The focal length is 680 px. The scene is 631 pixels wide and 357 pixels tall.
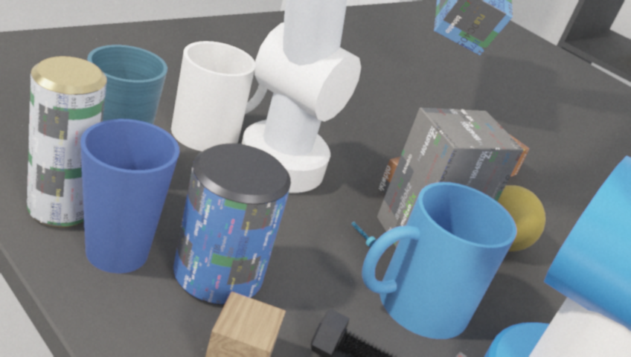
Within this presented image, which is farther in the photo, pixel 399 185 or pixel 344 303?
pixel 399 185

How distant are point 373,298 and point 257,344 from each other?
0.158 metres

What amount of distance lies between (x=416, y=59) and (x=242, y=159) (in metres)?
0.616

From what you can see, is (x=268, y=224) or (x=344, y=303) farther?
(x=344, y=303)

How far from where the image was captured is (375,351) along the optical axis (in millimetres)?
512

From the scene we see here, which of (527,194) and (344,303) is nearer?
(344,303)

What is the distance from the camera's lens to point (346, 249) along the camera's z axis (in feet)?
2.096

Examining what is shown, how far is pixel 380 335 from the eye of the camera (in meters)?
0.559

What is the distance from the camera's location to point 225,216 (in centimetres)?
48.7

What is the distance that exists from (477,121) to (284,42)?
7.51 inches

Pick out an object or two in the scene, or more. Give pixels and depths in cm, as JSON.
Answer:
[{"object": "bolt", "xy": [368, 239], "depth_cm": 64.7}, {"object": "mug", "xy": [213, 94], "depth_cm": 67.4}, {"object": "can", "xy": [59, 136], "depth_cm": 51.1}]

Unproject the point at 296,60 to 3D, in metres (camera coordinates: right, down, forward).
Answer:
(-0.017, -0.107, 0.621)

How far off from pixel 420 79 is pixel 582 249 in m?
0.614

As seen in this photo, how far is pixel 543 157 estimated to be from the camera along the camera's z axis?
0.904m

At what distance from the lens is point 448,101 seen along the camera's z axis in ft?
3.187

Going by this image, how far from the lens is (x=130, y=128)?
529 millimetres

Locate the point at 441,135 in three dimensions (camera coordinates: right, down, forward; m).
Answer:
(0.109, -0.037, 0.592)

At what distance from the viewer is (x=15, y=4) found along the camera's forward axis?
7.247ft
